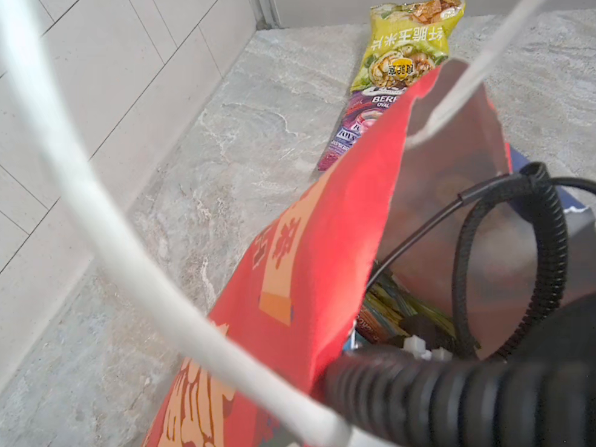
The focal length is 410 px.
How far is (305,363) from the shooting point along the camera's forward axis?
8.9 centimetres

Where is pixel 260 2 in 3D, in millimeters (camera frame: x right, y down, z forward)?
(-71, -377, 836)

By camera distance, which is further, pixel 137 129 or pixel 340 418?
pixel 137 129

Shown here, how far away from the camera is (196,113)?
0.699 metres

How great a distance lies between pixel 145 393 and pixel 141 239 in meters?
0.210

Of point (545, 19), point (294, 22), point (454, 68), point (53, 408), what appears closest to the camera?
point (454, 68)

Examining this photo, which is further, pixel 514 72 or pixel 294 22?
pixel 294 22

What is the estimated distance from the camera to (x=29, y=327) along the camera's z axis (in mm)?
503

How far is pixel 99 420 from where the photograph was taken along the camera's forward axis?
1.286 feet

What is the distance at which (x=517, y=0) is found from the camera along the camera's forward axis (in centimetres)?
67.5

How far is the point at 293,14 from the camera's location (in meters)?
0.846

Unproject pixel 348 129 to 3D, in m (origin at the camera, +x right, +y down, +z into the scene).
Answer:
(0.060, -0.101, 0.515)

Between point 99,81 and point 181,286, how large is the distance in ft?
0.967

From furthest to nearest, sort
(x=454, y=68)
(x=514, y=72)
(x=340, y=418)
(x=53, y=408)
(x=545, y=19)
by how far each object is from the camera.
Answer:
(x=545, y=19), (x=514, y=72), (x=53, y=408), (x=454, y=68), (x=340, y=418)

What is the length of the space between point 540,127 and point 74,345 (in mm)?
580

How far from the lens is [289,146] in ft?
1.890

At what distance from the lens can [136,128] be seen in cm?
63.5

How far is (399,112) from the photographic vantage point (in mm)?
111

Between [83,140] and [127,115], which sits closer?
[83,140]

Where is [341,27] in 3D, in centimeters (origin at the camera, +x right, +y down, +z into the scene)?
(7.1, -29.1, 72.3)

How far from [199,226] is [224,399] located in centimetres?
40.9

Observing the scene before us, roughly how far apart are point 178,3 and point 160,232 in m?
0.355

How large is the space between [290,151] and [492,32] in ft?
1.030
